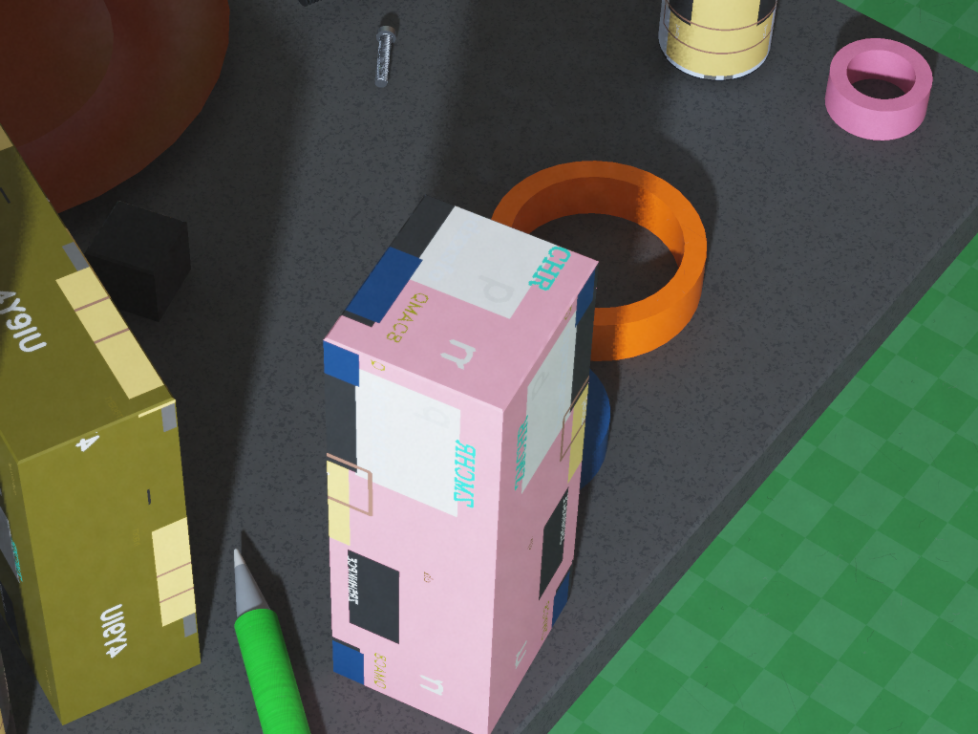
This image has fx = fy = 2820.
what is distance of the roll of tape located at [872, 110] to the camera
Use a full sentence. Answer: The range from the camera to the roll of tape located at [872, 110] is 1.3 m.
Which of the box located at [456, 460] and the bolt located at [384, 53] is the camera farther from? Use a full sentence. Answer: Ranking the box located at [456, 460] and the bolt located at [384, 53] by depth, the farther comes out as the bolt.
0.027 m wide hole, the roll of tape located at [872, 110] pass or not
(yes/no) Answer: No.
